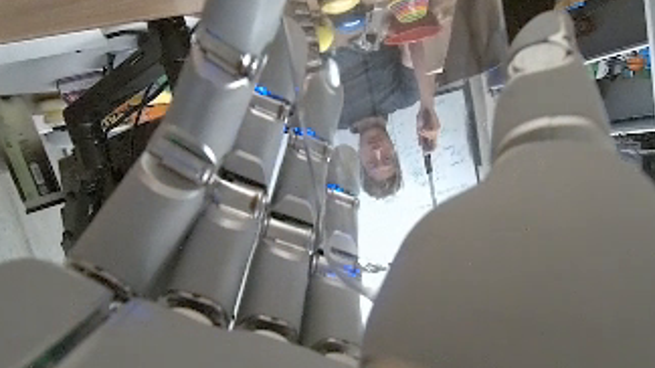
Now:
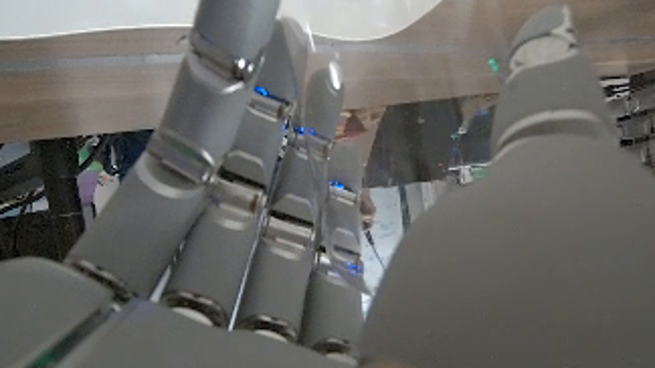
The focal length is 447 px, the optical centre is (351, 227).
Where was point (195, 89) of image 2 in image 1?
moved
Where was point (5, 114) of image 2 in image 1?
out of view
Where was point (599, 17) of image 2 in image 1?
out of view
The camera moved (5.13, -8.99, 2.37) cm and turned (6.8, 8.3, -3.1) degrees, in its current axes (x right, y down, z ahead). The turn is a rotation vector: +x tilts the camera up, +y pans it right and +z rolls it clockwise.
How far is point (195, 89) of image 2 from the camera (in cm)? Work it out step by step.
Same point in image 1: it moved, so can't triangulate
Depth ≈ 9.6 cm
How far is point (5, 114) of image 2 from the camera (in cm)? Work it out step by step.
Same point in image 1: out of view, so can't triangulate
Depth ≈ 36.4 cm
